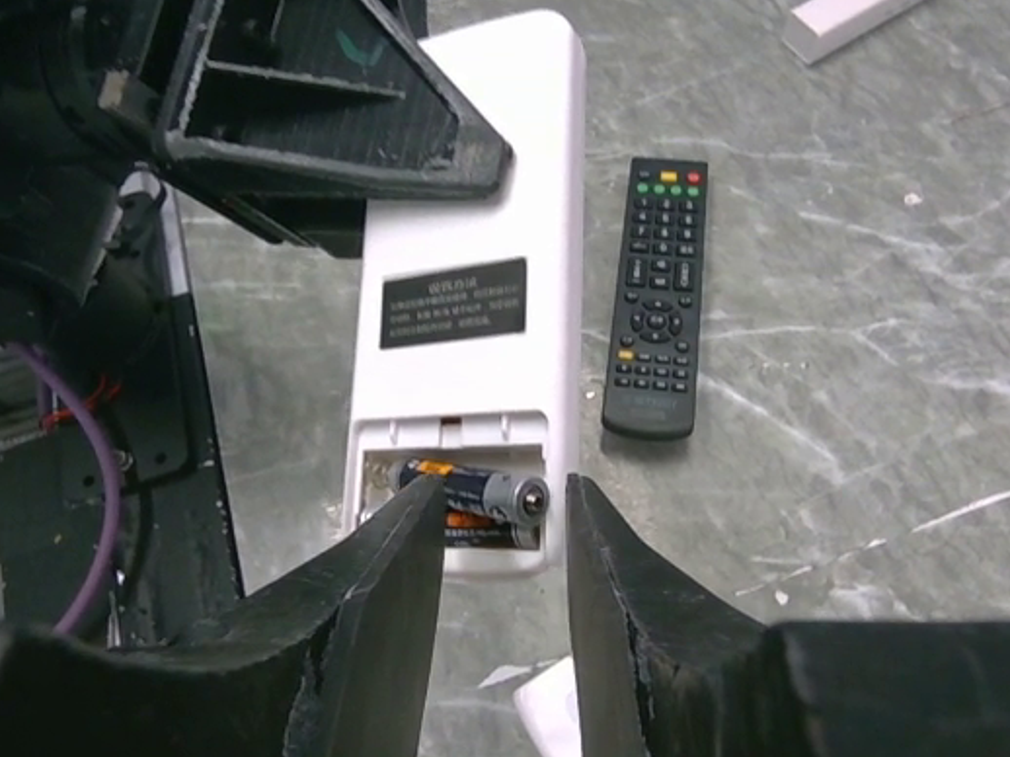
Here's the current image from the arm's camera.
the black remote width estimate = 4.5cm.
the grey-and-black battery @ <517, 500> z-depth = 15.3cm.
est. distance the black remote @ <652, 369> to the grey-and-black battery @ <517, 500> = 26.0cm.
